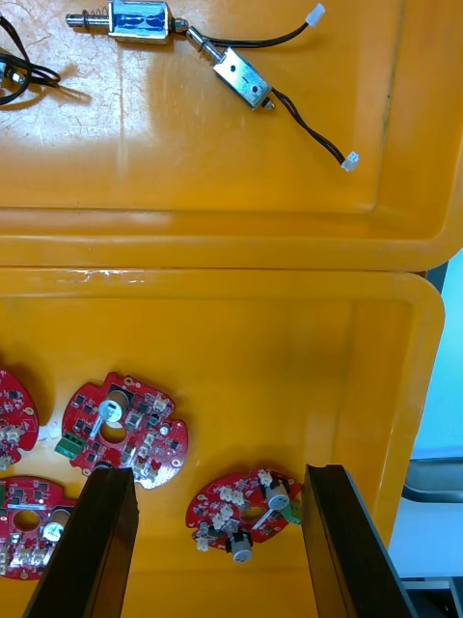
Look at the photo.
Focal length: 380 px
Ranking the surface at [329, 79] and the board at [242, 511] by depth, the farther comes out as the board at [242, 511].
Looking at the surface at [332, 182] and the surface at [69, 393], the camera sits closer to the surface at [332, 182].
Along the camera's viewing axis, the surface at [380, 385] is 22.1 centimeters out.
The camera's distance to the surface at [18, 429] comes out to 25.4 centimeters.
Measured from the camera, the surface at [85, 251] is 17.1 centimeters away.
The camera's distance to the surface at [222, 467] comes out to 29.2 centimeters.
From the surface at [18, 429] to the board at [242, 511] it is 17.7 centimeters.
